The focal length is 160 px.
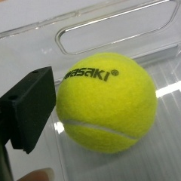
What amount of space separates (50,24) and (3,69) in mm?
70

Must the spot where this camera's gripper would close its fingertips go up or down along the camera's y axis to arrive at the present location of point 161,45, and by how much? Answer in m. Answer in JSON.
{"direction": "up", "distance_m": 0.039}

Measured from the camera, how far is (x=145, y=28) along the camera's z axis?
6.35 inches

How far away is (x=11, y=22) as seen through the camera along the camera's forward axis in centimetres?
20.3

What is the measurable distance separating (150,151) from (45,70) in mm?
99

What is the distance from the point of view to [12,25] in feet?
0.66

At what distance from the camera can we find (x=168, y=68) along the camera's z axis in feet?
0.47

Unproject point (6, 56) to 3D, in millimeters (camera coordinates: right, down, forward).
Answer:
(-90, -37, 187)

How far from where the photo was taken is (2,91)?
173mm

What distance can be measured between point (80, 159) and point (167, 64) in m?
0.11

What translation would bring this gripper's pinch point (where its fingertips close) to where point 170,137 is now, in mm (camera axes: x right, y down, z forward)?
(48, 43, 20)

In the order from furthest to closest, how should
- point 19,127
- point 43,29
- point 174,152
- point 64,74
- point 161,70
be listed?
point 43,29
point 64,74
point 161,70
point 174,152
point 19,127

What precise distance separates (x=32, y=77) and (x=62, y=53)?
93 millimetres

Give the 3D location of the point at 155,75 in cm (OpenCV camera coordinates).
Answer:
(6.0, -1.3, 14.4)

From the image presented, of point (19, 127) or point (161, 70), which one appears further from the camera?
point (161, 70)

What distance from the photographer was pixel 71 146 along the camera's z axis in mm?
137

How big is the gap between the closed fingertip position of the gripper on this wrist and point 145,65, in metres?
0.06

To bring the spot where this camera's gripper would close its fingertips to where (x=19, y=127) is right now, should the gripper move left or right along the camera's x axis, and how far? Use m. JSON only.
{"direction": "left", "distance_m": 0.046}

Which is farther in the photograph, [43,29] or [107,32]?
[43,29]

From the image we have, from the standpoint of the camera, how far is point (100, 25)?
6.87 inches

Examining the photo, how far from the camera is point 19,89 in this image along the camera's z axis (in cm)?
7.8

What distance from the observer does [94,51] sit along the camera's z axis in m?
0.17

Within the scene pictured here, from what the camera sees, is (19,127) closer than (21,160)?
Yes

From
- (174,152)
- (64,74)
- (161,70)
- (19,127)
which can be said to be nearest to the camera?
(19,127)

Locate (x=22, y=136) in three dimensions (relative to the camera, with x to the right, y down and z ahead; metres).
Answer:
(-0.029, 0.020, 0.074)

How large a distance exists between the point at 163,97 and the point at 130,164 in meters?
0.06

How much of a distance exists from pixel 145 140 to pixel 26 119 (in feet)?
0.31
